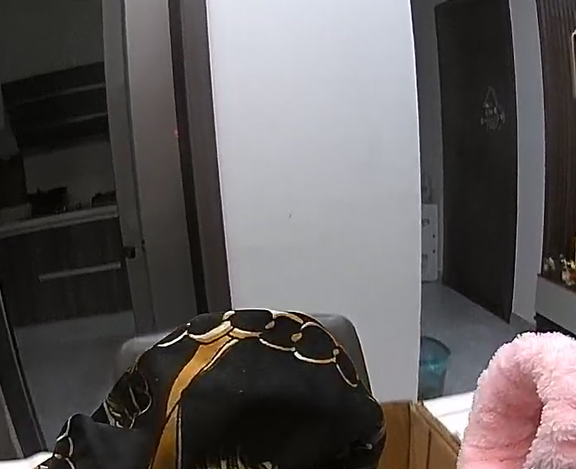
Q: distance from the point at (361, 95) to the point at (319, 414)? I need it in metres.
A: 1.42 meters.
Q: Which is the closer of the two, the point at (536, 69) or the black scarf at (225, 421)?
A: The black scarf at (225, 421).
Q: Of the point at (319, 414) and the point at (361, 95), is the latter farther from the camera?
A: Yes.
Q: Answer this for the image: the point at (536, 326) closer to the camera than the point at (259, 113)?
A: No.
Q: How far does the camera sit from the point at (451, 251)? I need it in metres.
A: 3.59 meters.
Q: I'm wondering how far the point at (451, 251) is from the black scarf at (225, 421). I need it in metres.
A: 3.71 meters.
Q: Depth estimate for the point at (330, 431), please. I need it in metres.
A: 0.10 meters.
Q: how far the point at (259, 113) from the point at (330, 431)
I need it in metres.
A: 1.35 meters.
